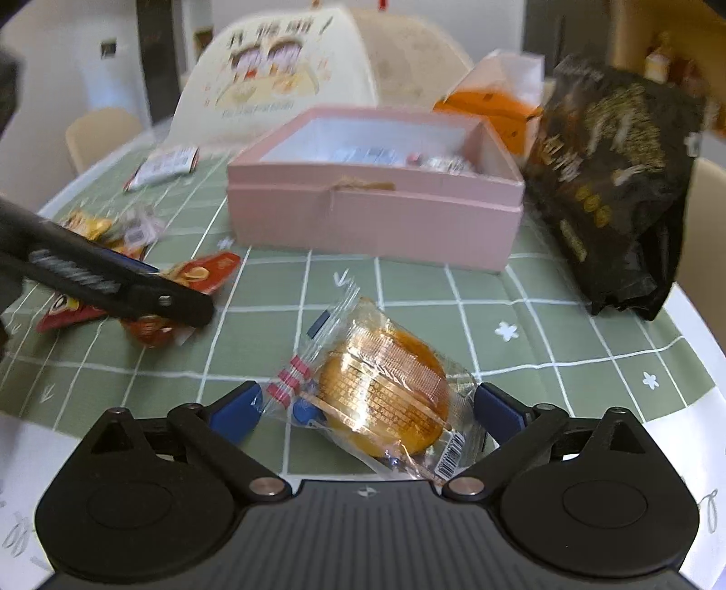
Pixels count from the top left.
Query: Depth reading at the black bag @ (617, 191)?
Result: 168 mm.
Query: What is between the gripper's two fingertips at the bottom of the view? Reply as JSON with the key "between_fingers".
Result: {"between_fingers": "a round golden-brown snack in a clear wrapper"}
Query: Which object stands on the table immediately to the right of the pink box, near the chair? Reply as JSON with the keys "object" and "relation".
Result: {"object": "black bag", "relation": "right of the pink box"}
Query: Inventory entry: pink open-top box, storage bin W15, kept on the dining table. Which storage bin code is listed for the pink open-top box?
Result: Bin W15
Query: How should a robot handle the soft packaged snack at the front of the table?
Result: Grip it gently from the sides so the snack inside isn't crushed.
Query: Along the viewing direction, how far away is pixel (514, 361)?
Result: 167 mm.
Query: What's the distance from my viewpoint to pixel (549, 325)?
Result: 186 mm.
